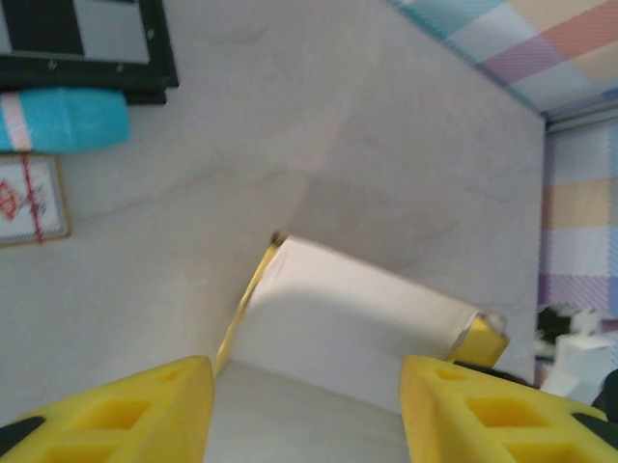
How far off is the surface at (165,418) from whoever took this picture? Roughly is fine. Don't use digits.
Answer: six centimetres
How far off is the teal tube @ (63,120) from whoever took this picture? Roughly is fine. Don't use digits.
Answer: twenty-four centimetres
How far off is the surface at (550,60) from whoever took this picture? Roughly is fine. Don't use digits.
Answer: fifty-eight centimetres
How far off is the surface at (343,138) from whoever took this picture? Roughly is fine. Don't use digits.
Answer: forty-two centimetres
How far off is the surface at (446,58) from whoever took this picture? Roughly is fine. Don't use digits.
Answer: fifty-four centimetres
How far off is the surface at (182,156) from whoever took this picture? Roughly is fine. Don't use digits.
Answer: thirty-two centimetres
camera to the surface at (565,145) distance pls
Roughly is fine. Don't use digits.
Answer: seventy-three centimetres
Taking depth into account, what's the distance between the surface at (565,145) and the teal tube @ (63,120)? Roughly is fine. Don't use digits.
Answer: eighty-three centimetres
